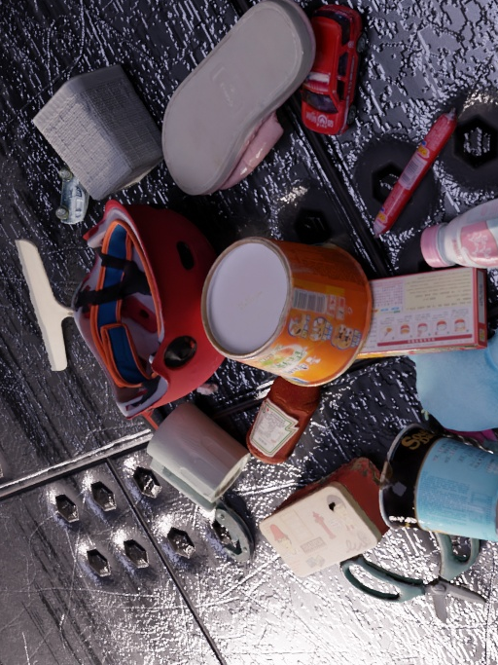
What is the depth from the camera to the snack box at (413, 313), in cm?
88.0
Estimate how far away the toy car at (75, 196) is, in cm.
108.5
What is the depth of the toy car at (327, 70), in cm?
84.0
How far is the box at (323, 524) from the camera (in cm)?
103.6
